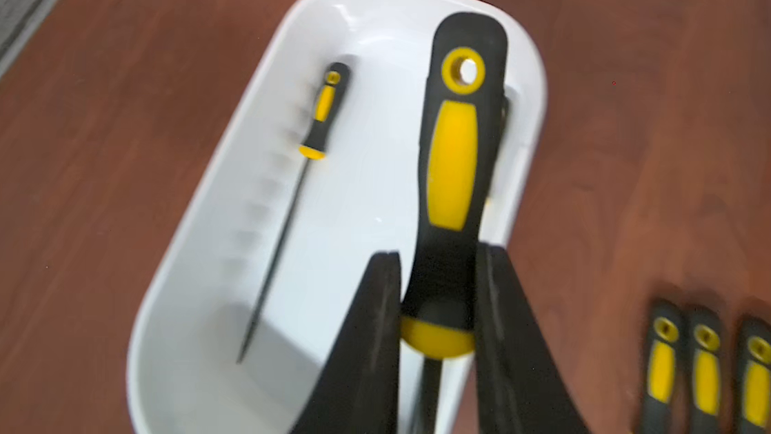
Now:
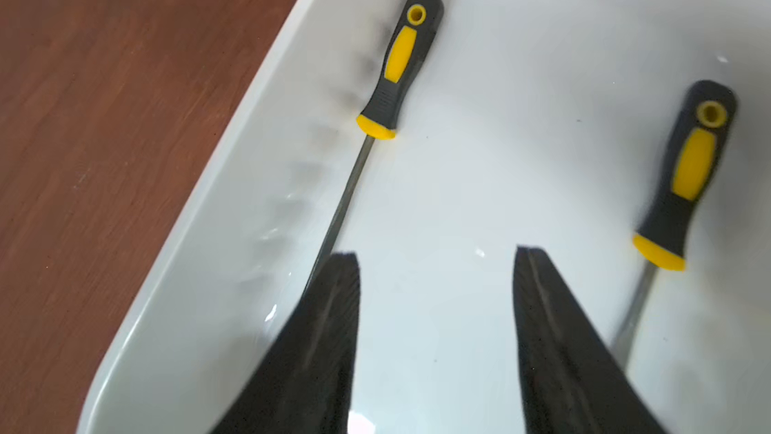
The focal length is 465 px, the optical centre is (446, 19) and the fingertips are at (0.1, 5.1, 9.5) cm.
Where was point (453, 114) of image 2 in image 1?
[360, 137]
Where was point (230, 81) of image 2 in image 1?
[214, 141]
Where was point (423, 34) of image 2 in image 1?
[338, 89]
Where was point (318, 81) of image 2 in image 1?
[272, 126]
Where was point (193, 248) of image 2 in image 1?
[193, 239]
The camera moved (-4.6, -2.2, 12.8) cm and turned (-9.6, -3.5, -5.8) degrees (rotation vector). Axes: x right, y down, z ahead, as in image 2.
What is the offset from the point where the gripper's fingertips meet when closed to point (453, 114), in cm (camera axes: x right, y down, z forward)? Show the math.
Same point in image 1: (360, 137)
Lens distortion: small
With the camera's turn undone = (360, 137) rotated by (9.6, 3.5, 5.8) degrees = (384, 49)
Parallax in x = 384 − 453 = -69 px
Pixels from centre = 384 − 446 = -62 px
Depth = (focal length × move right − pixels from centre × move ahead) ÷ parallax = (465 × (-4.6) − (-62) × 12.8) ÷ (-69) = (-2139 − (-793.6)) ÷ (-69) = -1345.4 ÷ (-69) = 19.5 cm
Right of the camera ≈ 0.3 cm
Down from the camera ≈ 3.7 cm
Offset = (right, down, depth) − fingertips = (0.3, 3.7, 19.5) − (0.1, 5.1, 9.5) = (0.2, -1.4, 10.0) cm
If I closed now, would that point be between the fingertips? no
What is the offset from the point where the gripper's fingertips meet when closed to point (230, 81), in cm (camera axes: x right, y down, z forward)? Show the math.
Same point in image 1: (214, 141)
Lens distortion: small, but non-square pixels can throw off triangulation
Depth by eye ≈ 23.3 cm
Right of the camera ≈ -10.8 cm
Down from the camera ≈ 2.9 cm
Offset = (right, down, depth) − fingertips = (-10.8, 2.9, 23.3) − (0.1, 5.1, 9.5) = (-10.9, -2.2, 13.8) cm
If I closed now, would that point be between the fingertips? no
